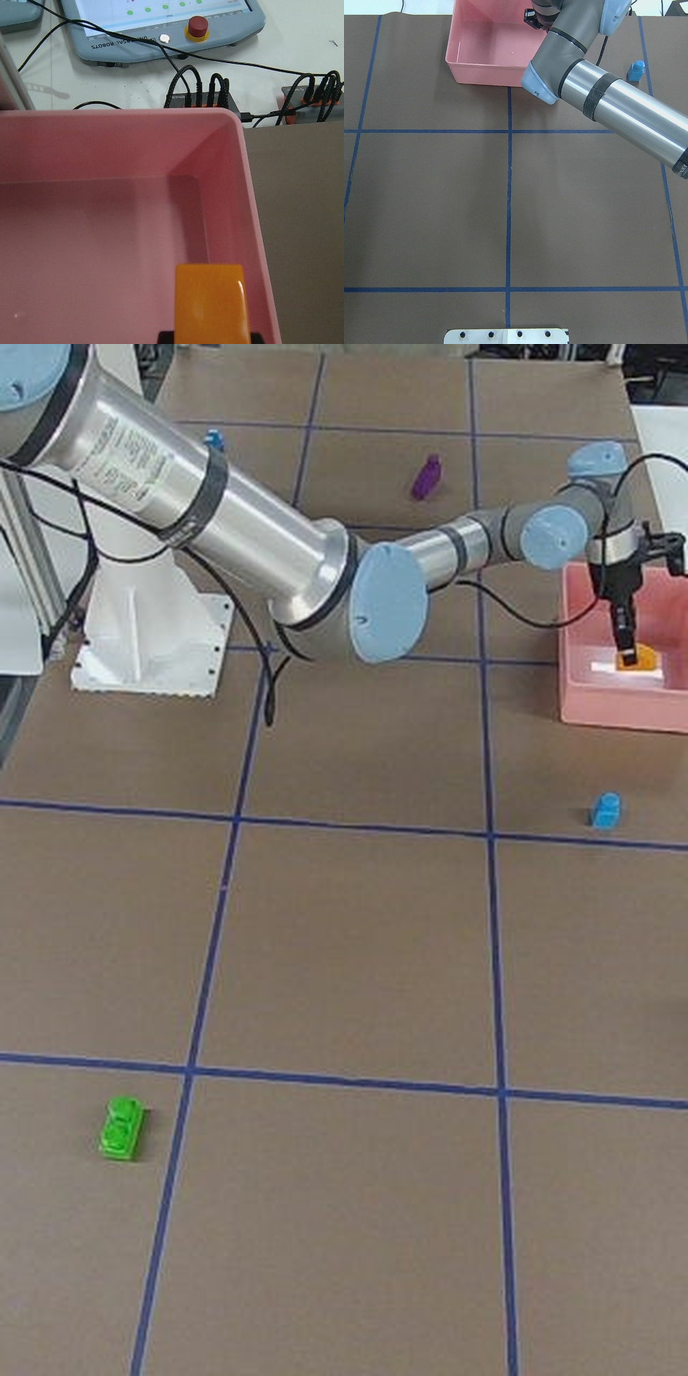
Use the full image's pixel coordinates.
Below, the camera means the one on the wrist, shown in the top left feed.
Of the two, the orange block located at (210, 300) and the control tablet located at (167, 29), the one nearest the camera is the orange block.
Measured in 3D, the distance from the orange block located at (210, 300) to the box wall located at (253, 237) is 9 centimeters.
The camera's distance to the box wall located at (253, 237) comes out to 20 centimeters.
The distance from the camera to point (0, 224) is 28 centimeters.
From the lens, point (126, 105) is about 47 centimeters away.
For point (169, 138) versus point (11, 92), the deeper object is point (169, 138).
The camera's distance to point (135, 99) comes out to 48 centimeters.
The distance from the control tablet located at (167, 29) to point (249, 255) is 40 centimeters.
